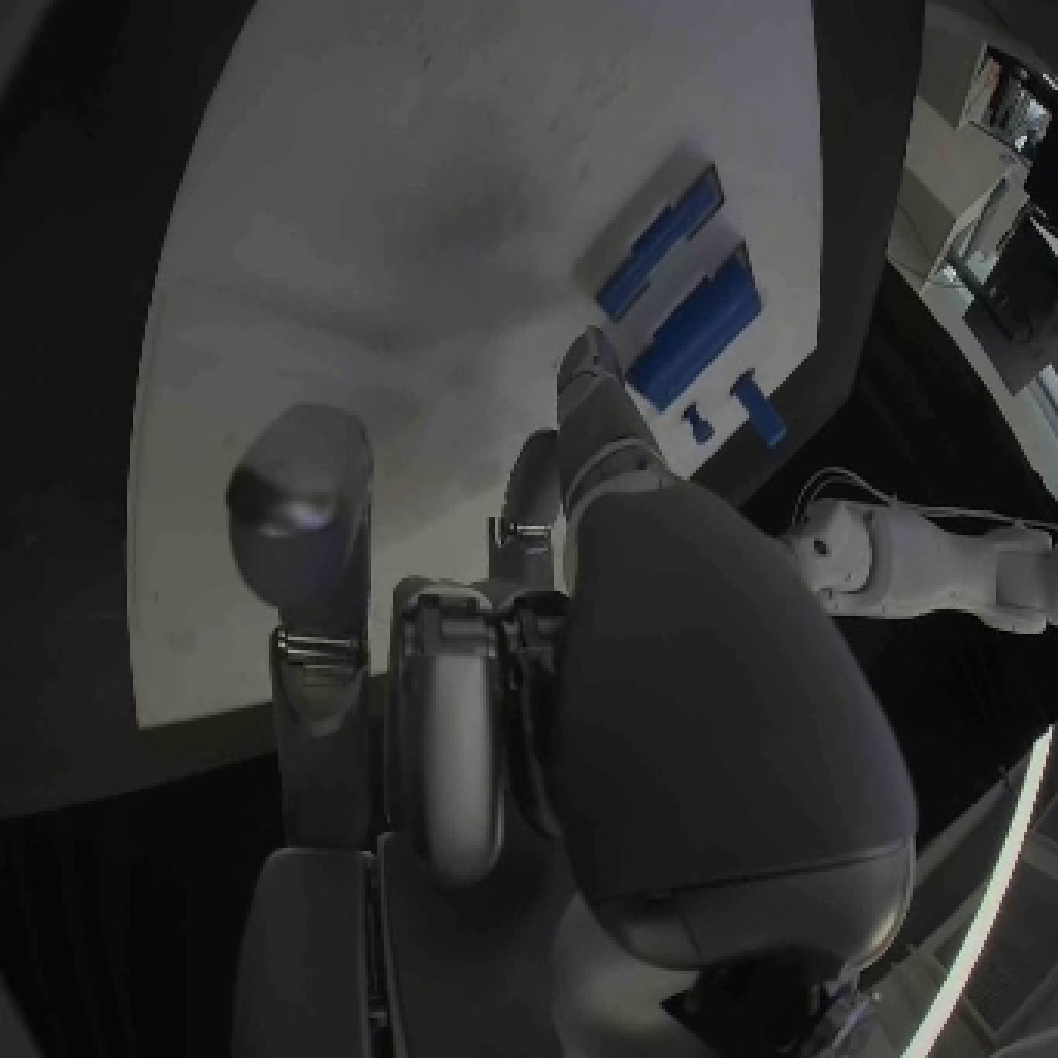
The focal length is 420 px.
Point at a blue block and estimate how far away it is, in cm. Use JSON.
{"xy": [706, 193], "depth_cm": 12.0}
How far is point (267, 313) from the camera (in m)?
0.08
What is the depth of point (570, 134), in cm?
9.3
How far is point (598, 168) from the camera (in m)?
0.11
